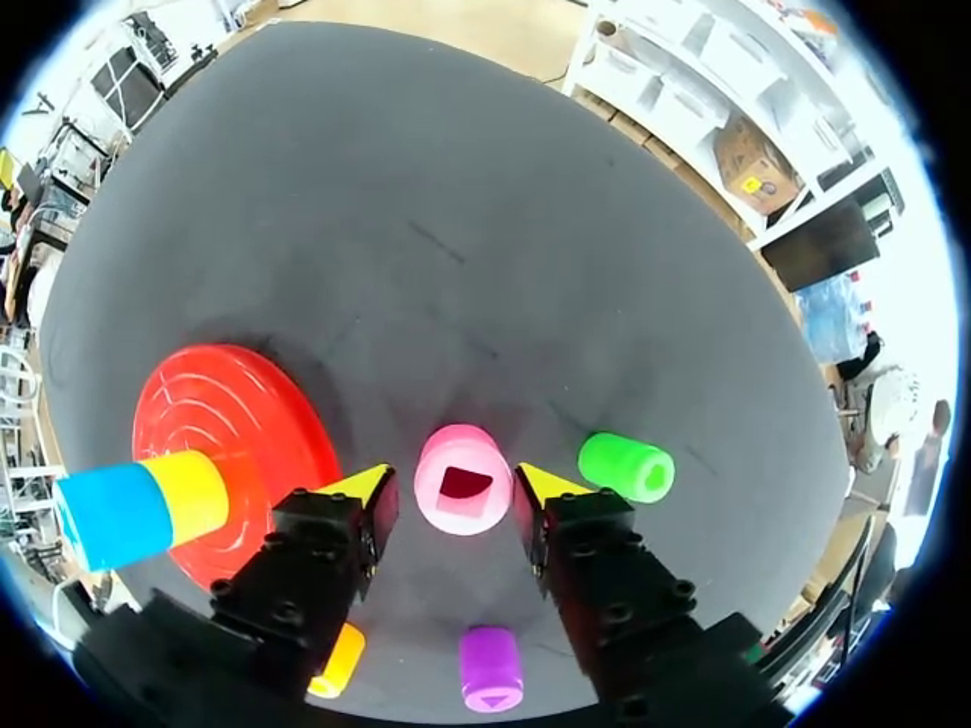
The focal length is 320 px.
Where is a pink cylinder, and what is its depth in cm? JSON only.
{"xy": [460, 478], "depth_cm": 10.4}
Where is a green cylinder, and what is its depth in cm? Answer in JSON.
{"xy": [625, 469], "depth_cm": 11.4}
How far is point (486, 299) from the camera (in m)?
0.167
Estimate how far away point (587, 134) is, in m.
0.186
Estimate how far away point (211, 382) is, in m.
0.131
